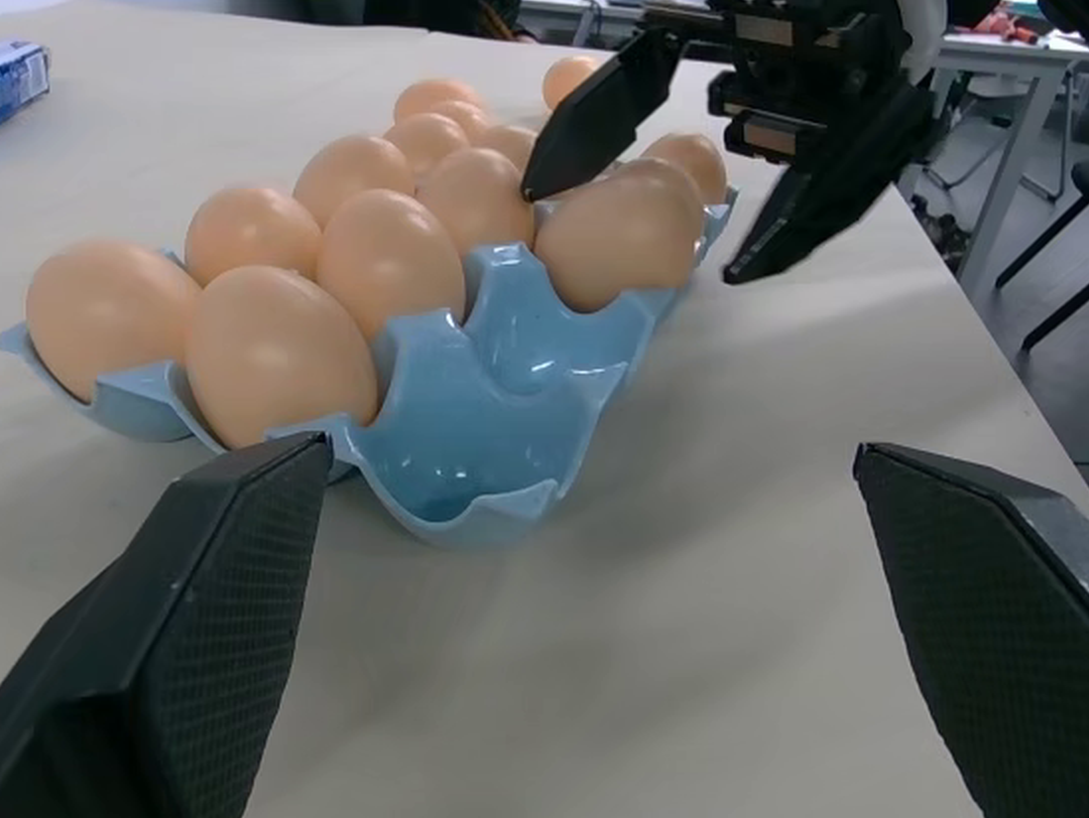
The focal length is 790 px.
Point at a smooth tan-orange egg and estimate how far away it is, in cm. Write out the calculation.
Pixel: (389, 261)
Edges: (319, 275), (455, 247)
Span in the image = √((455 − 319)² + (275 − 247)²) = 139 px
Real span ≈ 3.4 cm
Depth = focal length × real span ÷ span in the image = 790 × 3.4 ÷ 139 = 19.3 cm
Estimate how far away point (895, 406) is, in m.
0.24
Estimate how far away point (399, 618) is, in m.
0.15
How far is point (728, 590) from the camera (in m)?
0.17
